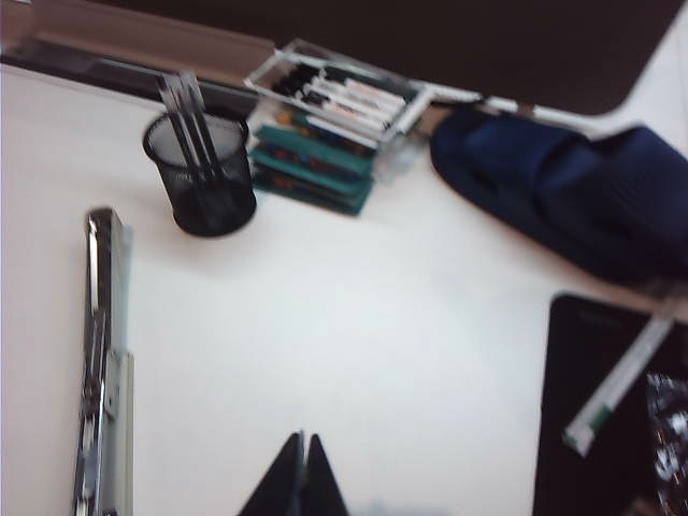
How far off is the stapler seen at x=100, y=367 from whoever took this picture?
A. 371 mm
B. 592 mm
A

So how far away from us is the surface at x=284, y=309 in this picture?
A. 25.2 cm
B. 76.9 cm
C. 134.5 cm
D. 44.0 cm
D

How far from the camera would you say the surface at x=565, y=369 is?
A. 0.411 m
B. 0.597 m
A

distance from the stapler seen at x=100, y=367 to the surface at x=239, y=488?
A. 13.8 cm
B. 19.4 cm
A

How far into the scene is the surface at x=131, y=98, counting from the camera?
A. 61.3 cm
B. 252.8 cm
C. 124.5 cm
A

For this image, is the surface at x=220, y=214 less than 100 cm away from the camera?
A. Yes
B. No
A

